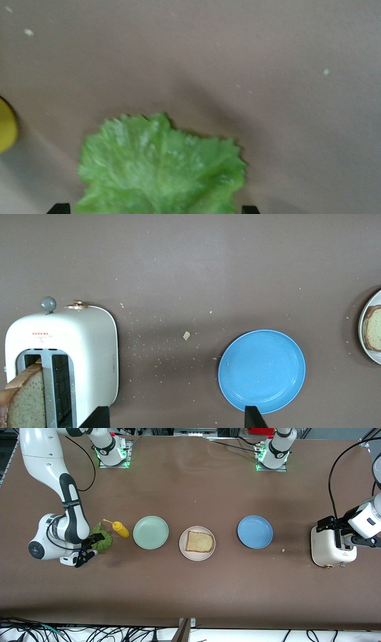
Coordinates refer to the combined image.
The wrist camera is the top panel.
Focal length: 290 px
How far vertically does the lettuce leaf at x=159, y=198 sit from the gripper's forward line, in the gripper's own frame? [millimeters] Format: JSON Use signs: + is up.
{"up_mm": 2}
